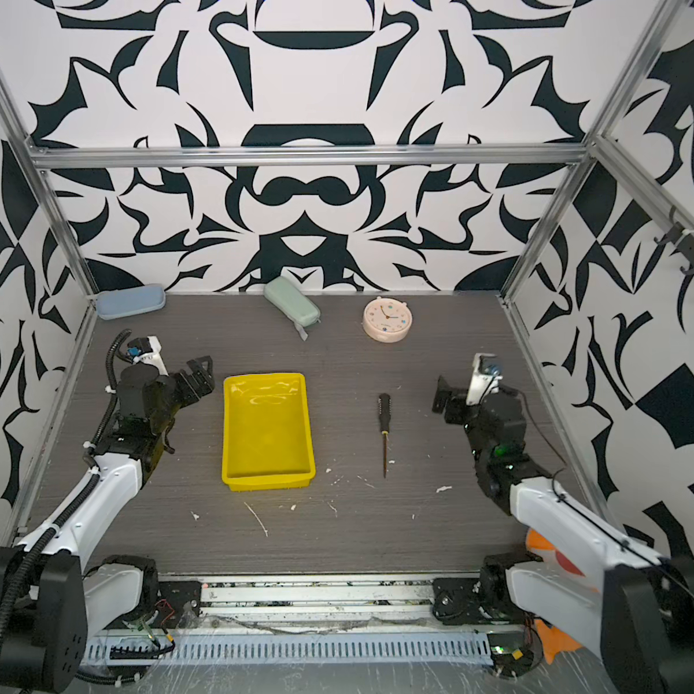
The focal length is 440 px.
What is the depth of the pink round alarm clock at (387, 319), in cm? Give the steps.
Physical size: about 13.8 cm
Opposite edges: (361, 319), (413, 319)
Apparent size = 413 - 361 = 52 px
Depth = focal length * physical size / apparent size = 440 * 13.8 / 52 = 116.8 cm
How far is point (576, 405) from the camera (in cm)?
100.9
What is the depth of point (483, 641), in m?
0.725
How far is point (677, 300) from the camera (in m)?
0.748
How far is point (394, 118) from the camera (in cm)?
91.1
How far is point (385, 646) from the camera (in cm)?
72.0
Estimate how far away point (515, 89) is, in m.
0.867
